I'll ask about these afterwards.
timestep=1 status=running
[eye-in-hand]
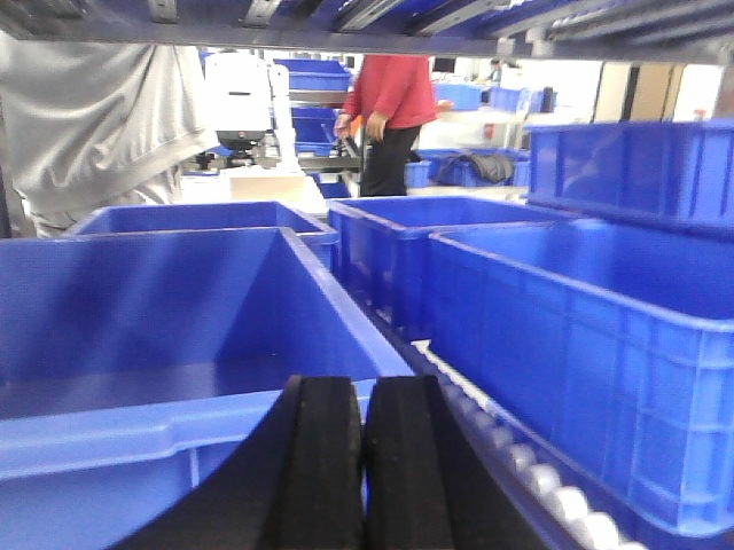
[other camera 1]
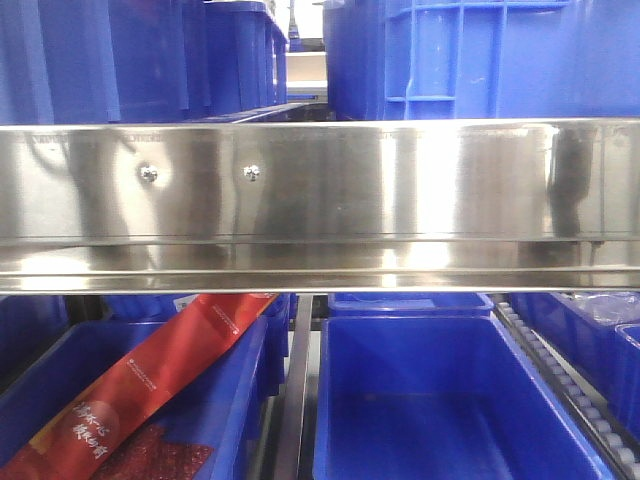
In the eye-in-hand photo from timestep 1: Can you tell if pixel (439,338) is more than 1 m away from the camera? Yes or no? No
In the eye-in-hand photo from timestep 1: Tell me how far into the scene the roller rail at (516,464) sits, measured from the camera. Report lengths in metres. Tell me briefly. Approximately 0.493 m.
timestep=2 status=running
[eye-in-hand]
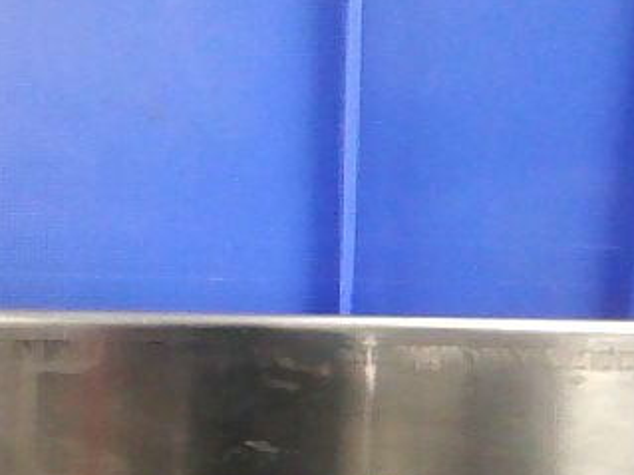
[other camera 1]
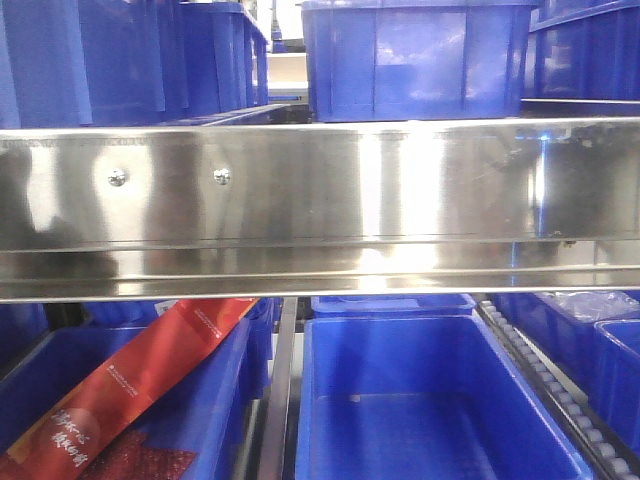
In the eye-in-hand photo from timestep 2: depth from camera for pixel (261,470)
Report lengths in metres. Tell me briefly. The camera is 0.212 m from pixel (261,470).
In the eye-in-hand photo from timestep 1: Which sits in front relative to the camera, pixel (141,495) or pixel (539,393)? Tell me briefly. pixel (141,495)
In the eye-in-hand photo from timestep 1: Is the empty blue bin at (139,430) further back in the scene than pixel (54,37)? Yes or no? No
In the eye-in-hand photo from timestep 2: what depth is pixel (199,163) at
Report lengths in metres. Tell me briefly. Pixel (199,163) sits about 0.223 m away.
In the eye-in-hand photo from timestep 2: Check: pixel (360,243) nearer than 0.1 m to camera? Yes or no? No
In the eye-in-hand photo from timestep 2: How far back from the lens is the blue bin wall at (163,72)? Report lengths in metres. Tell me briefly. The blue bin wall at (163,72) sits about 0.216 m away.
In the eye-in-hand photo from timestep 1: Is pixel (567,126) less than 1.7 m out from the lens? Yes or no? Yes
